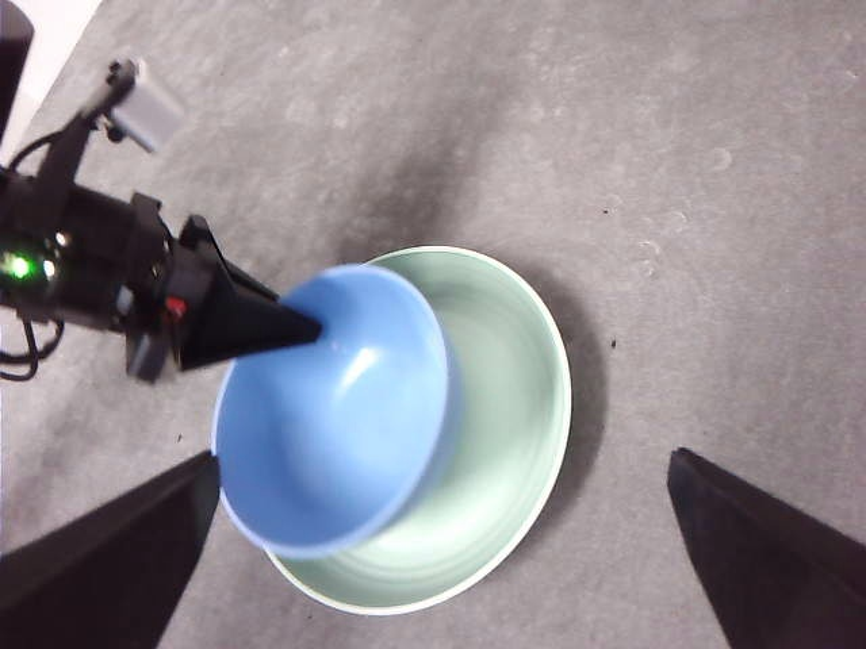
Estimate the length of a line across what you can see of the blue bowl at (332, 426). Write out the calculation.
Physical span ~ 13.3 cm
Edges: (245, 534), (426, 303)
Apparent span = sqrt((426 - 245)**2 + (534 - 303)**2) = 293 px
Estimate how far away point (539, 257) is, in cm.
35.8
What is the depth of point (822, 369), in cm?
27.0
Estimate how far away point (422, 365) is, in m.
0.332
